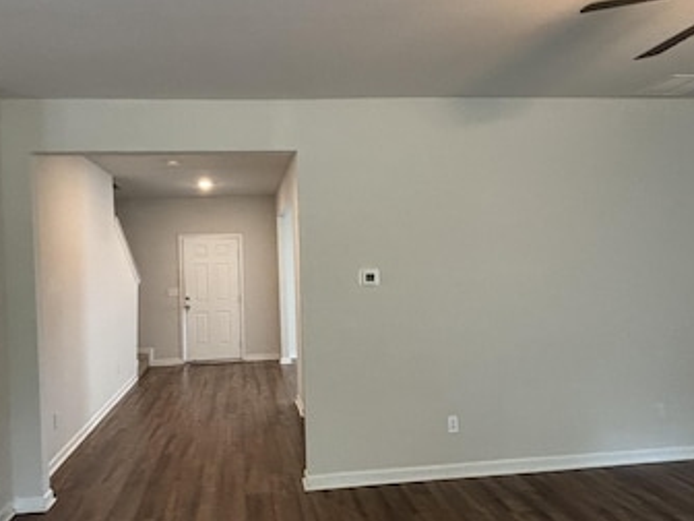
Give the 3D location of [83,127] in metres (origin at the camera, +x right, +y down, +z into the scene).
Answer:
(-1.76, -0.89, 3.54)

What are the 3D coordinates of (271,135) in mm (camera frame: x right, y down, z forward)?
(-536, -866, 3793)

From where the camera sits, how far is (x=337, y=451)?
12.7 feet

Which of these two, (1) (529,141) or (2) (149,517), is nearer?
(2) (149,517)

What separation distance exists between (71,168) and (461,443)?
153 inches

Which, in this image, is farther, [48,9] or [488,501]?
[488,501]

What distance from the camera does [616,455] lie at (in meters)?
4.27

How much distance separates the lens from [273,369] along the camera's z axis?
320 inches

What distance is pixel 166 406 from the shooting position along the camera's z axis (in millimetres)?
6033

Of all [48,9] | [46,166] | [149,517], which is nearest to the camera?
[48,9]

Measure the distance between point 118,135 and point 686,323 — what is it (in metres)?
4.34

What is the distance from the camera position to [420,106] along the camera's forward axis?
4014 mm

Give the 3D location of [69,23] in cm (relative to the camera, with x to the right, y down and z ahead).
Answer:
(-126, -107, 239)

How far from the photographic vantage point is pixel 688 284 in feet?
14.4

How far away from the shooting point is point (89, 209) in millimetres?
5241

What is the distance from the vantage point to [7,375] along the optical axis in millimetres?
3377

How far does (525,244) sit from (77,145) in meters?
3.22

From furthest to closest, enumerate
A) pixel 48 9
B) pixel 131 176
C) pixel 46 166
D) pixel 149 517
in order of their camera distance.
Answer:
pixel 131 176 > pixel 46 166 > pixel 149 517 > pixel 48 9

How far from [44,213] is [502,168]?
3391mm

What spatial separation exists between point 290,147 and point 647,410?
3.27m

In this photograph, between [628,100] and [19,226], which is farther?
[628,100]

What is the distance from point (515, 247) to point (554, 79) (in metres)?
1.17

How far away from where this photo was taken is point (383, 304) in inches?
157
